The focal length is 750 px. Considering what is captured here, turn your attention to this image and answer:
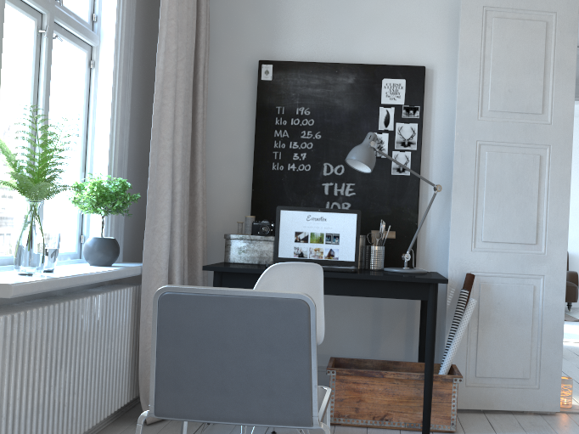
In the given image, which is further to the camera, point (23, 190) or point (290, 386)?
point (23, 190)

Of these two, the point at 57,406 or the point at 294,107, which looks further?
the point at 294,107

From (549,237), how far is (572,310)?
694cm

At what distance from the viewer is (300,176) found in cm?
428

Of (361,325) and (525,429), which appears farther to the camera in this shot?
(361,325)

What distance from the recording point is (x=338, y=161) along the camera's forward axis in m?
4.26

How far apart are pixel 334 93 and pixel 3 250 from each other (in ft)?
6.87

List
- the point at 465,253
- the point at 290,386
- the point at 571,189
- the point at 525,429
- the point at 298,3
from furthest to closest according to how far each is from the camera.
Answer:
the point at 571,189, the point at 298,3, the point at 465,253, the point at 525,429, the point at 290,386

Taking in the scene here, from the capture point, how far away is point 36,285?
2.43m

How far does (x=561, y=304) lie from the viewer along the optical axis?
408cm

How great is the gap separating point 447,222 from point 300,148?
3.08 ft

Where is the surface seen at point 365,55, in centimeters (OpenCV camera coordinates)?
(44, -92, 431)

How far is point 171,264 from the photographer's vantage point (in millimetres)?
3687

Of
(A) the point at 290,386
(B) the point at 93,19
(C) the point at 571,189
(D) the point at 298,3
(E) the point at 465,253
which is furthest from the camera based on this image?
(C) the point at 571,189

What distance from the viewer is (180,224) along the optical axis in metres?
3.69

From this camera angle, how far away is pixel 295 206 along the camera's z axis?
12.9ft

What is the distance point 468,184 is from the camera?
13.3 ft

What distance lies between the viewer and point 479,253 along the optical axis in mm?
4060

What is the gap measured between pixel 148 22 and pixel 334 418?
2261 mm

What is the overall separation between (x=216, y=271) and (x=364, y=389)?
92cm

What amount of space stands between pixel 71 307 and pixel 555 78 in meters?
2.82

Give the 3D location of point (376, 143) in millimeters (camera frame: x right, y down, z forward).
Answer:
(492, -417, 4232)

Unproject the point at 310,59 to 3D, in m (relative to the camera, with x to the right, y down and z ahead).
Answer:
(0.12, -0.90, 4.34)
